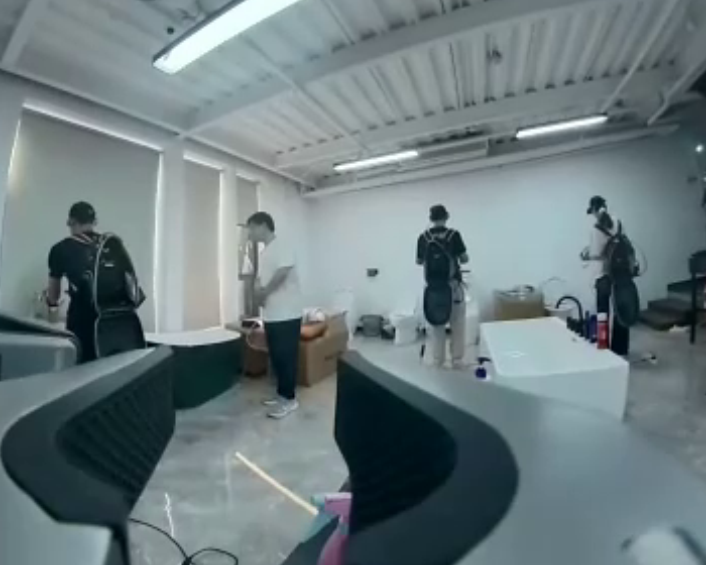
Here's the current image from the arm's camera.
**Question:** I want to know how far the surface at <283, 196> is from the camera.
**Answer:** 471 centimeters

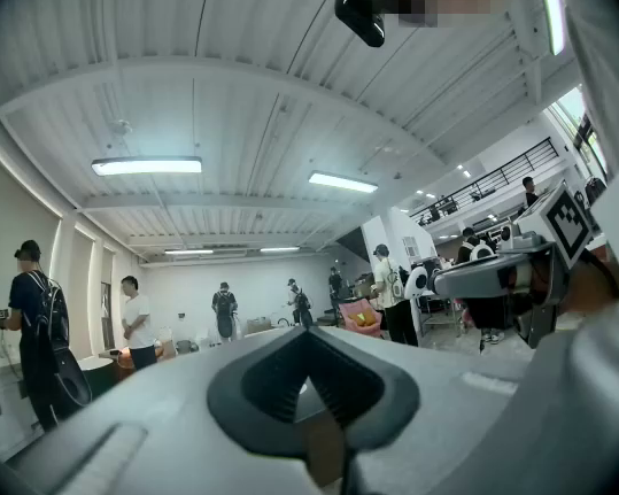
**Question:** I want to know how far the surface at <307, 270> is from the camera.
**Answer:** 600 centimeters

